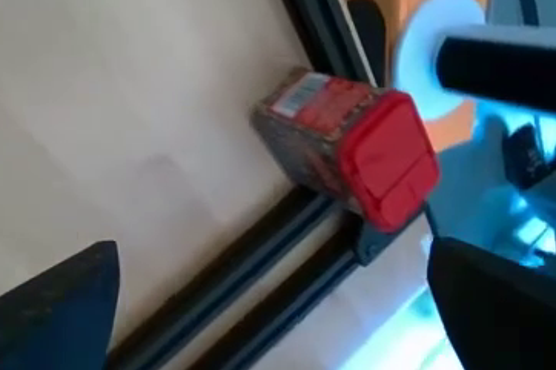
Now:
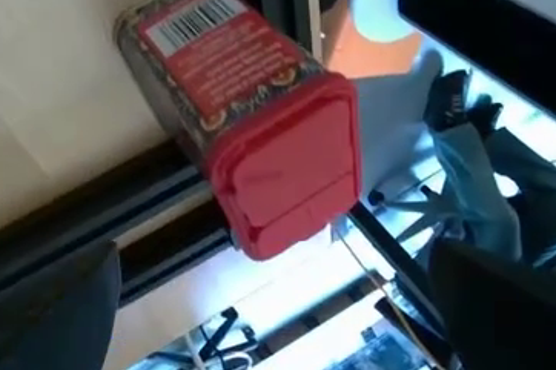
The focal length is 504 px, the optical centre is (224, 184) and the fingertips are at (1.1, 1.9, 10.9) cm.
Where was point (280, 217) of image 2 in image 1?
[391, 188]
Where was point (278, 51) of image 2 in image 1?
[358, 90]
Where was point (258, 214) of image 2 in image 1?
[377, 187]
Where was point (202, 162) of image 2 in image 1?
[329, 173]
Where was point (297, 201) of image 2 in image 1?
[398, 176]
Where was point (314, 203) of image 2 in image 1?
[410, 177]
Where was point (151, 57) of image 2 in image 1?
[281, 120]
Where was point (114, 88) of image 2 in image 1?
[257, 158]
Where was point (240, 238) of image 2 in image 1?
[369, 213]
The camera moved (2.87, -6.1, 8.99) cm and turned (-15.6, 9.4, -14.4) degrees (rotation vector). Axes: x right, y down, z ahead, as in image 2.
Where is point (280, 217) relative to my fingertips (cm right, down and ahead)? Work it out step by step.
Match in image 1: (391, 188)
Lens distortion: small
With the camera's turn undone = (391, 188) rotated by (15.6, -9.4, 14.4) degrees = (318, 83)
Parallax in y = 83 − 217 = -134 px
Pixels from centre = 83 − 184 = -101 px
Depth = (focal length × move down − pixels from centre × move ahead) ÷ parallax = (504 × (-6.1) − (-101) × 8.99) ÷ (-134) = (-3074.4 − (-907.99)) ÷ (-134) = -2166.41 ÷ (-134) = 16.2 cm
Right of the camera = (x − centre x) × depth ÷ focal length = (280 − 224) × 16.2 ÷ 504 = 1.8 cm
Down from the camera = (y − centre y) × depth ÷ focal length = (217 − 184) × 16.2 ÷ 504 = 1.1 cm
Offset = (right, down, depth) − fingertips = (1.8, 1.1, 16.2) − (1.1, 1.9, 10.9) = (0.7, -0.8, 5.3) cm
Is that point where the fingertips would close? no
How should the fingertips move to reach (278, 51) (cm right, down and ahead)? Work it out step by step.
Match in image 1: (358, 90)
Lens distortion: small
With the camera's turn undone = (358, 90) rotated by (15.6, -9.4, 14.4) degrees = (318, -27)
Parallax in y = -27 − 51 = -78 px
Pixels from centre = -27 − 184 = -211 px
Depth = (focal length × move down − pixels from centre × move ahead) ÷ parallax = (504 × (-6.1) − (-211) × 8.99) ÷ (-78) = (-3074.4 − (-1896.89)) ÷ (-78) = -1177.51 ÷ (-78) = 15.1 cm
Right of the camera = (x − centre x) × depth ÷ focal length = (278 − 224) × 15.1 ÷ 504 = 1.6 cm
Down from the camera = (y − centre y) × depth ÷ focal length = (51 − 184) × 15.1 ÷ 504 = -4.0 cm
Offset = (right, down, depth) − fingertips = (1.6, -4.0, 15.1) − (1.1, 1.9, 10.9) = (0.5, -5.9, 4.2) cm
Is that point where the fingertips would close? no
